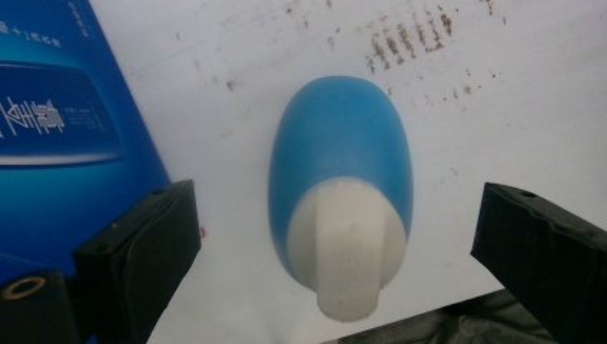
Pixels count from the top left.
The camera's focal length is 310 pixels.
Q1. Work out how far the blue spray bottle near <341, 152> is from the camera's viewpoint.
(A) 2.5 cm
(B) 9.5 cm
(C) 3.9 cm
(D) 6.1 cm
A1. (B)

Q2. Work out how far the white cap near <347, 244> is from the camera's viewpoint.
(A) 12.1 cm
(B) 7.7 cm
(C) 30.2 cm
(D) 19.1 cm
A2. (B)

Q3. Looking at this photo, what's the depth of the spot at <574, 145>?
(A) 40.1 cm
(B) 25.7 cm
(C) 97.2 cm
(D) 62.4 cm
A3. (B)

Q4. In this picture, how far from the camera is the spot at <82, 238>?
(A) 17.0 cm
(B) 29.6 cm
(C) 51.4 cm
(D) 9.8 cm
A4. (A)

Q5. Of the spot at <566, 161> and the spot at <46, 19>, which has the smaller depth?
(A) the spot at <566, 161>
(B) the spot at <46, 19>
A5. (B)

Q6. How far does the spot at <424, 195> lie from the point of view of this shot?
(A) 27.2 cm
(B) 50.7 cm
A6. (A)

